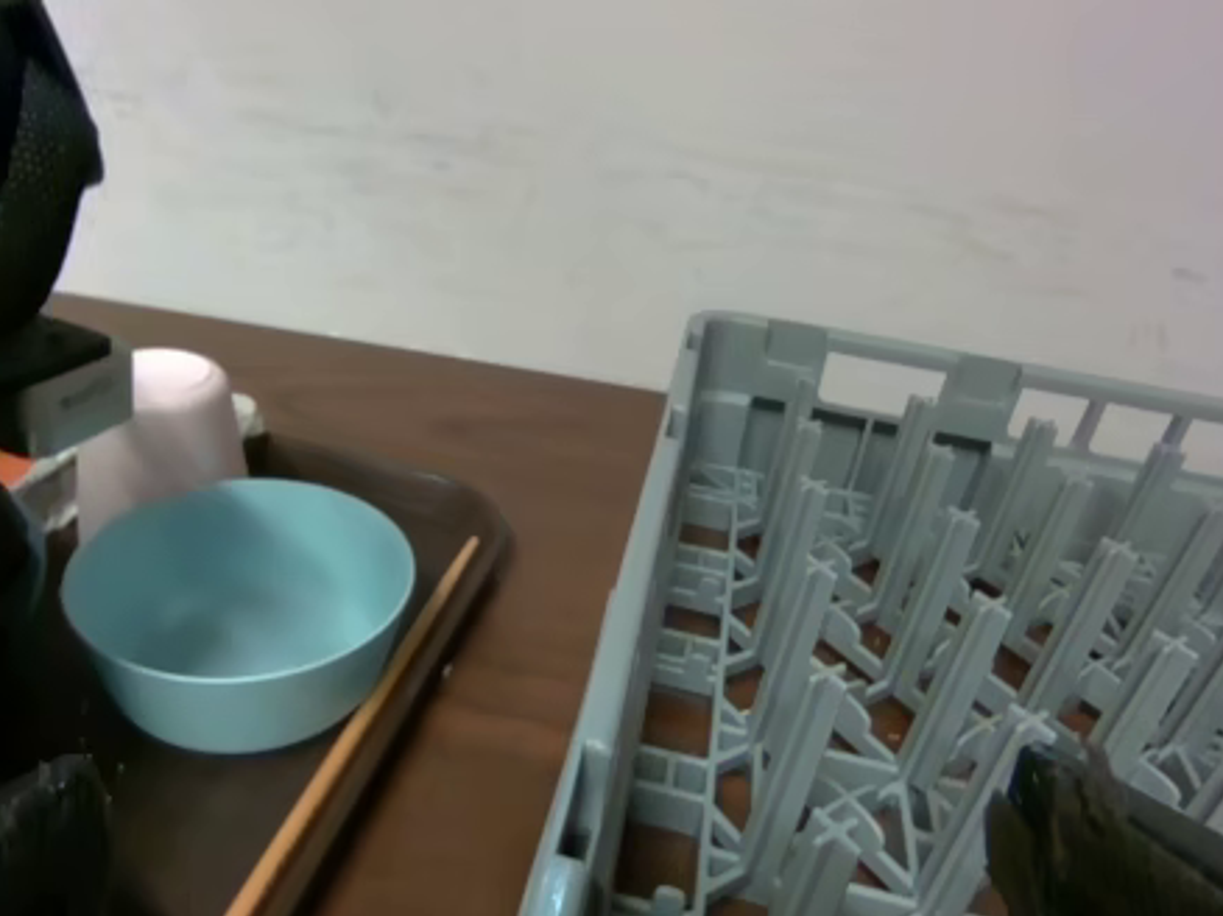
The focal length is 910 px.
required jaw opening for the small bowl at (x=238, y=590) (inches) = 4.3
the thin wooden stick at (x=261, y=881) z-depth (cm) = 25.8
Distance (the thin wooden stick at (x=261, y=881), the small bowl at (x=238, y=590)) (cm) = 14.1
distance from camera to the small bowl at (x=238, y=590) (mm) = 371
